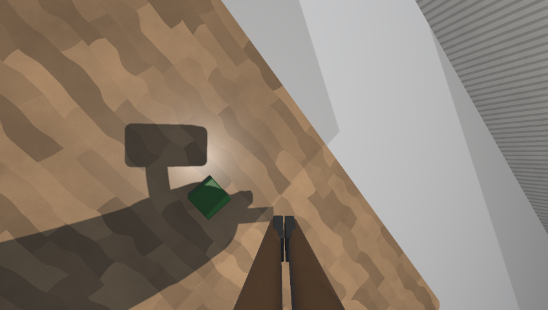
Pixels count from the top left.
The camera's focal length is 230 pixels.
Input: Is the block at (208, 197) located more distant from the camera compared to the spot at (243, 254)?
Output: No
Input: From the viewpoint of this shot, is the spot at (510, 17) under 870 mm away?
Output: Yes
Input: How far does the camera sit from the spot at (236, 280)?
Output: 247 mm
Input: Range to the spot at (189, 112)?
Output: 229 mm
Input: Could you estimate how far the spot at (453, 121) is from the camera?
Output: 373 mm
